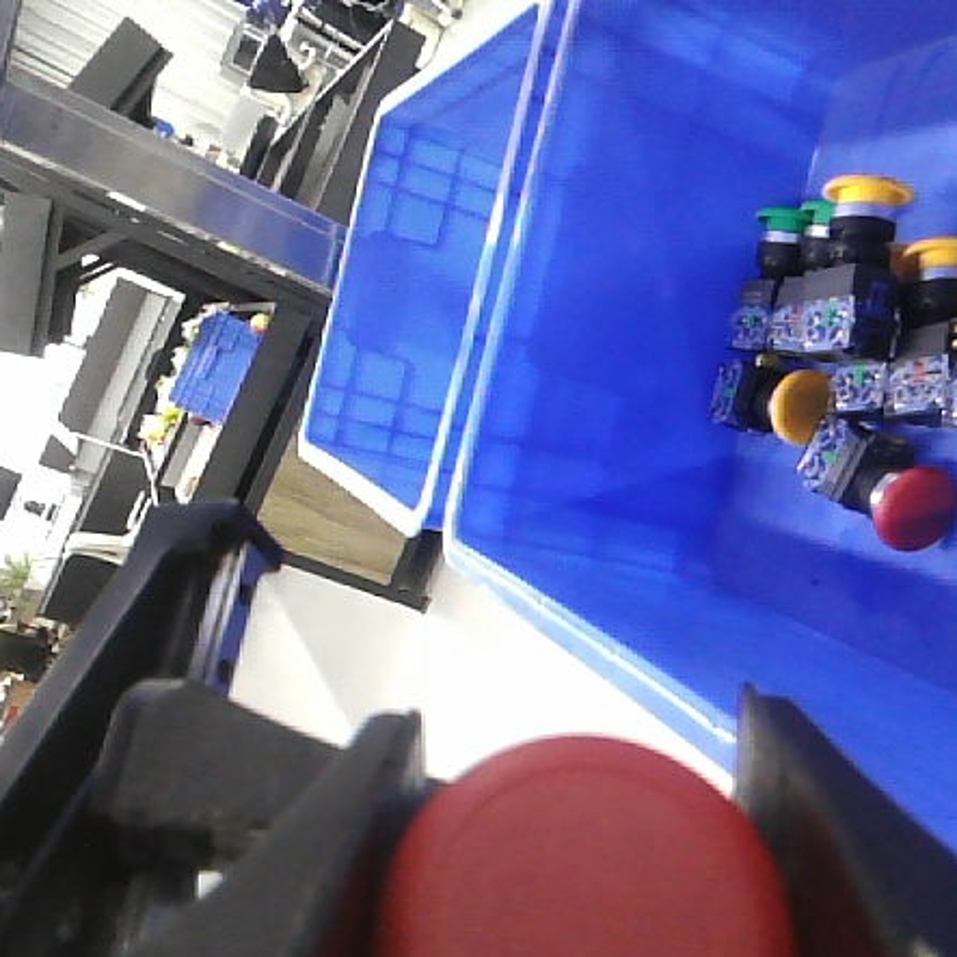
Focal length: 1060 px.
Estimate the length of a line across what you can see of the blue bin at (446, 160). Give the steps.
Physical size ≈ 31.5 cm
Opposite edges: (365, 502), (473, 52)
Apparent size = √((473 - 365)² + (502 - 52)²) = 463 px
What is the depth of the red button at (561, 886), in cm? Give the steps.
Physical size ≈ 3.5 cm
Opposite edges: (387, 886), (783, 886)
Apparent size = 783 - 387 = 396 px
Distance = focal length · physical size / apparent size = 1060 · 3.5 / 396 = 9.4 cm
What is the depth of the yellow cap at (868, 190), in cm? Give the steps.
Physical size ≈ 3.8 cm
Opposite edges: (824, 190), (912, 190)
Apparent size = 912 - 824 = 88 px
Distance = focal length · physical size / apparent size = 1060 · 3.8 / 88 = 45.8 cm
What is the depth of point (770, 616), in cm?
53.4
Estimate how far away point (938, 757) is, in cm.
34.7
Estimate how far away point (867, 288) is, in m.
0.46
